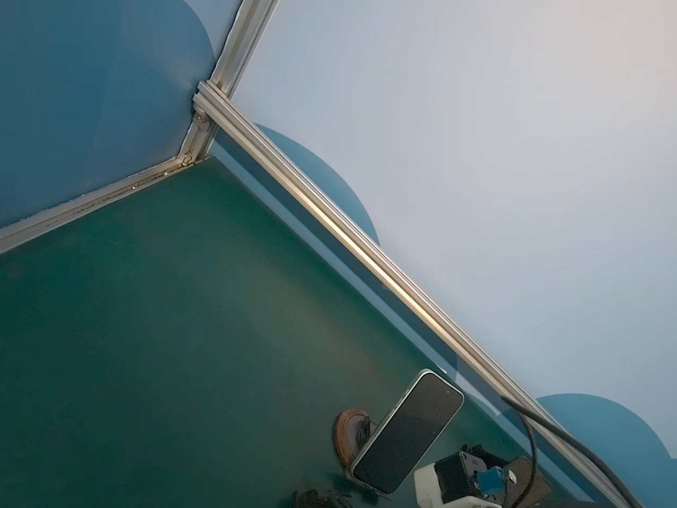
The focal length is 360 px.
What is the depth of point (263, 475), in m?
0.351
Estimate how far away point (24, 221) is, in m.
0.364
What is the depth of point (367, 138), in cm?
53.9
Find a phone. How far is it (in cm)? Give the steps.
Pixel: (399, 442)
Edges: (365, 486), (446, 381)
Apparent size = √((446 − 365)² + (486 − 381)²) = 133 px
True size ≈ 14.3 cm
Distance = focal length × true size ÷ apparent size = 360 × 14.3 ÷ 133 = 38.7 cm
